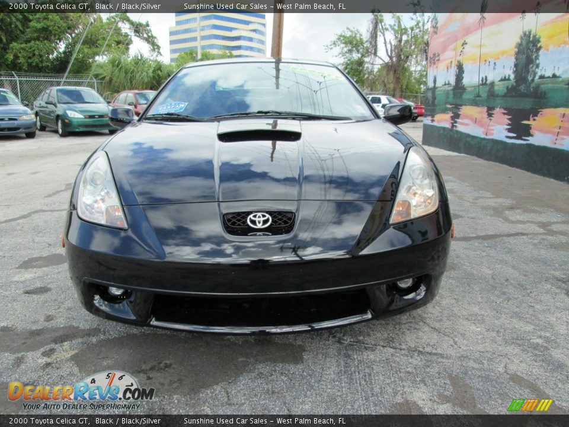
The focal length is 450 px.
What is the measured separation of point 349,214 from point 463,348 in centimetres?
88

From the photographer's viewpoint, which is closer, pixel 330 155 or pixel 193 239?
pixel 193 239

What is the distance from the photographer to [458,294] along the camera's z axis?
2.67 metres

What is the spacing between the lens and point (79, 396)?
1753 mm

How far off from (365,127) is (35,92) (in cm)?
2172

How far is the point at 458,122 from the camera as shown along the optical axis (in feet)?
30.8

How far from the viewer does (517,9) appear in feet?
23.9

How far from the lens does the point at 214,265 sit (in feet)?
5.48

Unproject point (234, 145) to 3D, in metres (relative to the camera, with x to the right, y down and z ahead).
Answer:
(-0.25, -0.33, 2.23)

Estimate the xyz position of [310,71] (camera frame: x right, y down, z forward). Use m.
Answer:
(0.19, -1.04, 3.33)

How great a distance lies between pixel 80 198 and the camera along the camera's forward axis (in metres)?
2.00

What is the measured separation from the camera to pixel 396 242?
179 centimetres

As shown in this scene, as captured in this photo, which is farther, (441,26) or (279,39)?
(279,39)

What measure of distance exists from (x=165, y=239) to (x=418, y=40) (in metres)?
38.0

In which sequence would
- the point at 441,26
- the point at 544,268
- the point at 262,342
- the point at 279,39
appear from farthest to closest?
the point at 279,39, the point at 441,26, the point at 544,268, the point at 262,342

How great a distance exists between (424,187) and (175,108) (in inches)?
66.0

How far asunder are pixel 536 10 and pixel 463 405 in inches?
279

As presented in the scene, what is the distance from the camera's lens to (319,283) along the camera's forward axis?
5.57 feet

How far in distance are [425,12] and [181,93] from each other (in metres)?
35.1

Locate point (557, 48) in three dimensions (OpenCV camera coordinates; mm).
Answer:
(3822, -2303, 6340)

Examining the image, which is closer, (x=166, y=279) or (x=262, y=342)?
(x=166, y=279)

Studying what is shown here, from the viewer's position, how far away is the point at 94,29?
29.4m

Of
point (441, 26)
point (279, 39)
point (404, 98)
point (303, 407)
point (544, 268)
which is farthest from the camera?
point (404, 98)
